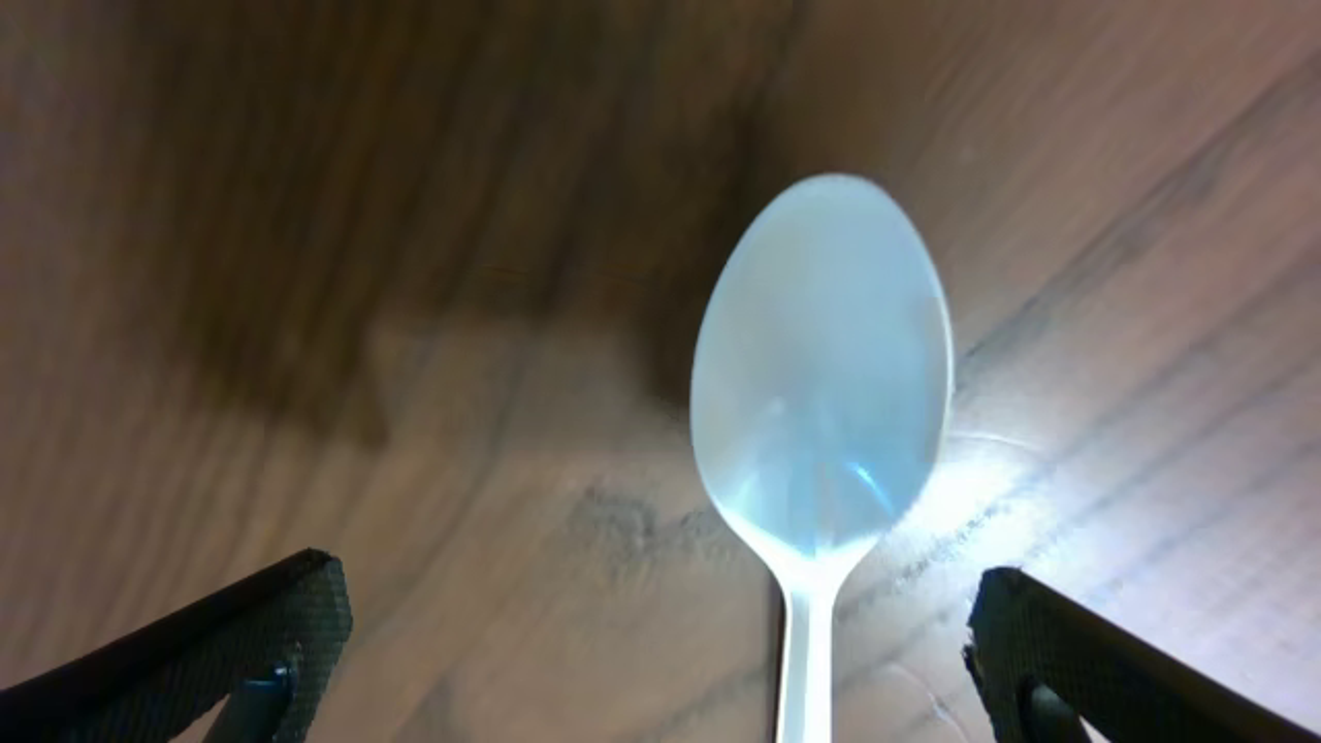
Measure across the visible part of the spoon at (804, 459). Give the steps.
True size ≈ 3.5 cm
Edge pixels: (696, 459), (933, 459)
Size in pixels = 933 − 696 = 237 px
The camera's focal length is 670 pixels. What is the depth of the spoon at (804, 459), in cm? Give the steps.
Depth = focal length × true size / size in pixels = 670 × 3.5 / 237 = 9.9 cm
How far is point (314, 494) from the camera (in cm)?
11.8
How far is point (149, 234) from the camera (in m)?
0.104
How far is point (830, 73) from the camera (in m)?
0.090
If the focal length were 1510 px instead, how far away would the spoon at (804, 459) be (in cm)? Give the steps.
Depth = focal length × true size / size in pixels = 1510 × 3.5 / 237 = 22.3 cm
